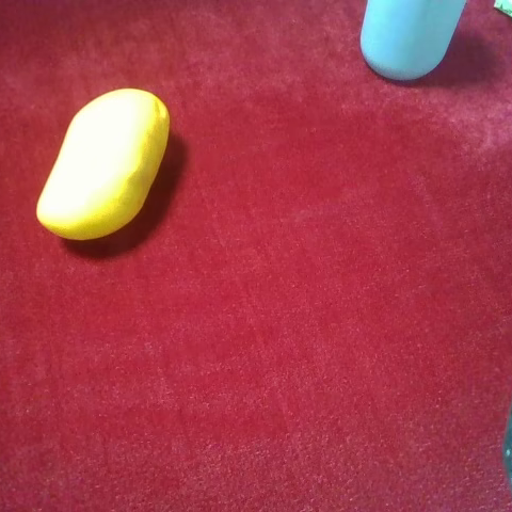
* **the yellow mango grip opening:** 2.4 inches
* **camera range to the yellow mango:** 15.9 inches
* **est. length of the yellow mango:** 4.3 inches
